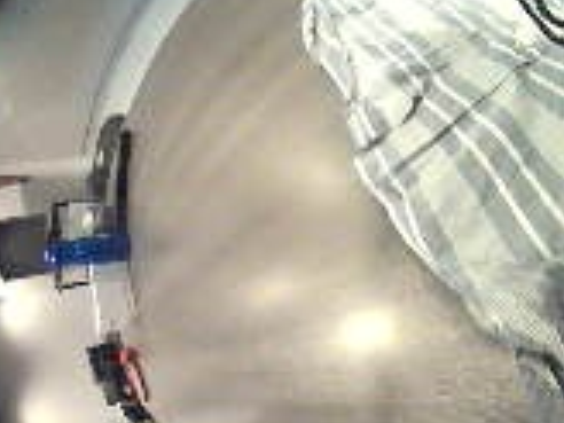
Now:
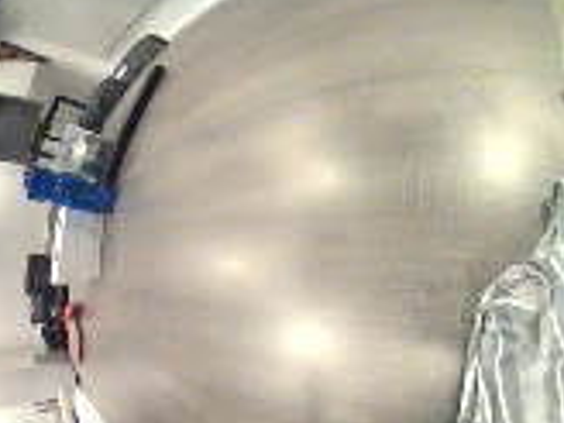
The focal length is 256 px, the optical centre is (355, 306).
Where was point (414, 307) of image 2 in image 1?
[325, 155]
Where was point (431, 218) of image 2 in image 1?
[314, 90]
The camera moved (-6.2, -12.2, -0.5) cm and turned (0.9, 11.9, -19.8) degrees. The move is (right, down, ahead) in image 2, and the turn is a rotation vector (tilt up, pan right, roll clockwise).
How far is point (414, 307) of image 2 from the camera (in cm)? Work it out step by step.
Match in image 1: (325, 155)
Lens distortion: too large to triangulate
Depth by eye ≈ 18.3 cm
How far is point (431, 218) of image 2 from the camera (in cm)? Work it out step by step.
Match in image 1: (314, 90)
Lens distortion: too large to triangulate
Depth by eye ≈ 17.8 cm
